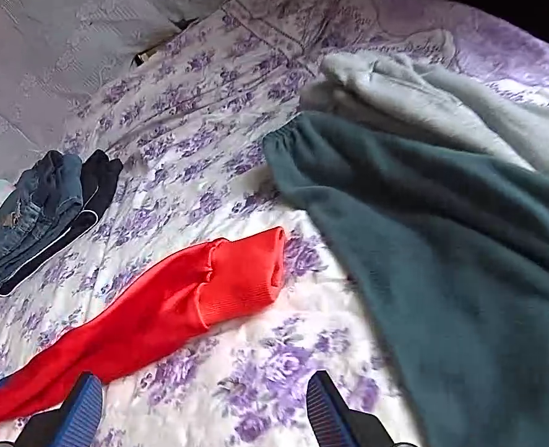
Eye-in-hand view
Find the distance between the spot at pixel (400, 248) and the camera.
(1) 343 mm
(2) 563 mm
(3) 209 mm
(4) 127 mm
(3) 209 mm
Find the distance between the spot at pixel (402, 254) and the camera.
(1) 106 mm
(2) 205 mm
(2) 205 mm
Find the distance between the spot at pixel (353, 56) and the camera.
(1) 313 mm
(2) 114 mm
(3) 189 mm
(1) 313 mm
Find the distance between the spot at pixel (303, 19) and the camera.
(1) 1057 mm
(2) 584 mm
(2) 584 mm
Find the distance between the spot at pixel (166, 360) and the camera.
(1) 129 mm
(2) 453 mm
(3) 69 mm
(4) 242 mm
(4) 242 mm
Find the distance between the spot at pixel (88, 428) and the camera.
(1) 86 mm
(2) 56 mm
(1) 86 mm
